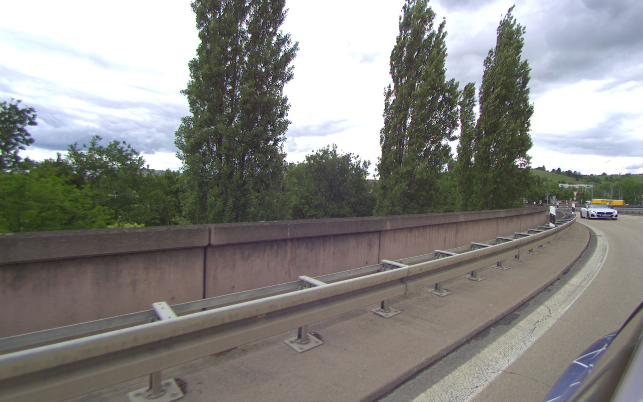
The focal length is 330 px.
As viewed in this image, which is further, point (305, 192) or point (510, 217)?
point (305, 192)

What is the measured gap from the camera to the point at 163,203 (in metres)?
23.1

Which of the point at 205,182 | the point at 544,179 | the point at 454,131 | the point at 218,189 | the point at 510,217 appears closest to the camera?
the point at 510,217

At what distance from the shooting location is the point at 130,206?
22.2 metres

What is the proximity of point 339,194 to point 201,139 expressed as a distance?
2525 cm

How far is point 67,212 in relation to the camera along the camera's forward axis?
1730cm

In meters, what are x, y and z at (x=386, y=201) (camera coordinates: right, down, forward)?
(4.74, 0.27, 22.70)

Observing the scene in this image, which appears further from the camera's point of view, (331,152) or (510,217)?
(331,152)

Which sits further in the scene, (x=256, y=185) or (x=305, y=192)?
(x=305, y=192)

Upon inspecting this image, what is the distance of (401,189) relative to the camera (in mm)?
18779

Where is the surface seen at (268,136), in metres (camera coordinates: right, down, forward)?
(-1.88, -2.22, 12.69)

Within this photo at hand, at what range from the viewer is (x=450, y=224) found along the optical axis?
7.31 meters

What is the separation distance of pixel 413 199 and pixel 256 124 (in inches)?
438

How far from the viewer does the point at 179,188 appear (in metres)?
13.6

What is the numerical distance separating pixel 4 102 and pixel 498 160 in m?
33.9

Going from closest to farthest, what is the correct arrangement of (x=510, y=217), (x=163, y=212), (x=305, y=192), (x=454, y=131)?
(x=510, y=217)
(x=454, y=131)
(x=163, y=212)
(x=305, y=192)

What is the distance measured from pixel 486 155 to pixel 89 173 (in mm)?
28181

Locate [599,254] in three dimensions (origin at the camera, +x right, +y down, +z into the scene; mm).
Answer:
(7742, 1522, 9116)

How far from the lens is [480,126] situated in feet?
87.1

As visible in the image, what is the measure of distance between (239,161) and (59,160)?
15.6 m

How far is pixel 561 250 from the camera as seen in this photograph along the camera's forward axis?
29.9 feet

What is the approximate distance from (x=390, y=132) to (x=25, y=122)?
24.6m

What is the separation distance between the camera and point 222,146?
1228 centimetres
